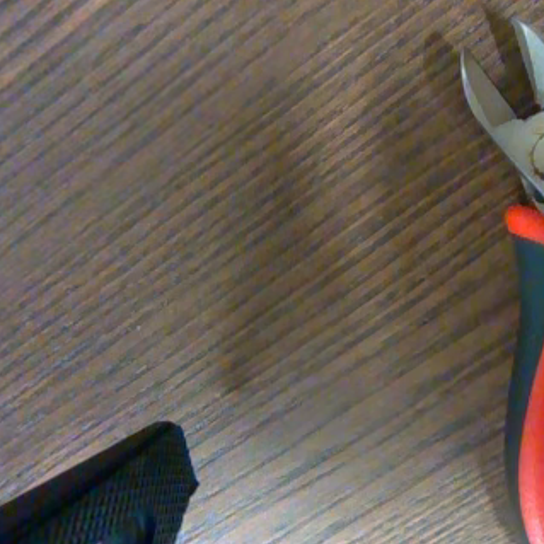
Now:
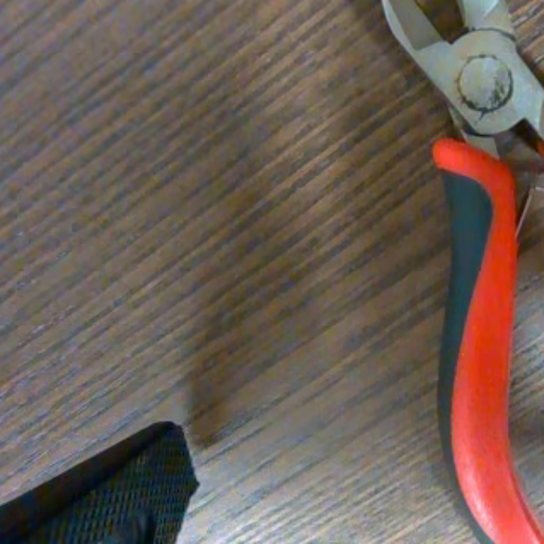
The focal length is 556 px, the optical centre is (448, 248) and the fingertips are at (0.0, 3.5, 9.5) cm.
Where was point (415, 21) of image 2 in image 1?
[492, 100]
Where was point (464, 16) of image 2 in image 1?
[536, 94]
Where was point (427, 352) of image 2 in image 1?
[494, 397]
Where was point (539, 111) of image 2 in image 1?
out of view
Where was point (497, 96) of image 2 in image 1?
out of view
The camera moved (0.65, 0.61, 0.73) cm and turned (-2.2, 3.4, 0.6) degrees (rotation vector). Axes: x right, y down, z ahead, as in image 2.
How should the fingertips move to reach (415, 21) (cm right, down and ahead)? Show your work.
Same point in image 1: (492, 100)
Lens distortion: small
Corrected for the turn = (492, 100) rotated by (2.2, -3.4, -0.6) degrees = (458, 77)
Parallax in y = 77 − 21 = 56 px
Pixels from centre = 77 − 248 = -171 px
Depth = (focal length × move down − pixels from centre × move ahead) ÷ parallax = (556 × 0.61 − (-171) × 0.73) ÷ 56 = (339.16 − (-124.83)) ÷ 56 = 463.99 ÷ 56 = 8.3 cm
Right of the camera = (x − centre x) × depth ÷ focal length = (415 − 448) × 8.3 ÷ 556 = -0.5 cm
Down from the camera = (y − centre y) × depth ÷ focal length = (21 − 248) × 8.3 ÷ 556 = -3.4 cm
Offset = (right, down, depth) − fingertips = (-0.5, -3.4, 8.3) − (0.0, 3.5, 9.5) = (-0.5, -6.9, -1.2) cm
Is that point where the fingertips would close? no
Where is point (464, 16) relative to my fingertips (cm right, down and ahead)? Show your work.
Same point in image 1: (536, 94)
Lens distortion: small
Corrected for the turn = (536, 94) rotated by (2.2, -3.4, -0.6) degrees = (502, 71)
Parallax in y = 71 − 16 = 55 px
Pixels from centre = 71 − 248 = -177 px
Depth = (focal length × move down − pixels from centre × move ahead) ÷ parallax = (556 × 0.61 − (-177) × 0.73) ÷ 55 = (339.16 − (-129.21)) ÷ 55 = 468.37 ÷ 55 = 8.5 cm
Right of the camera = (x − centre x) × depth ÷ focal length = (464 − 448) × 8.5 ÷ 556 = 0.2 cm
Down from the camera = (y − centre y) × depth ÷ focal length = (16 − 248) × 8.5 ÷ 556 = -3.5 cm
Offset = (right, down, depth) − fingertips = (0.2, -3.5, 8.5) − (0.0, 3.5, 9.5) = (0.2, -7.0, -1.0) cm
Is that point where the fingertips would close? no
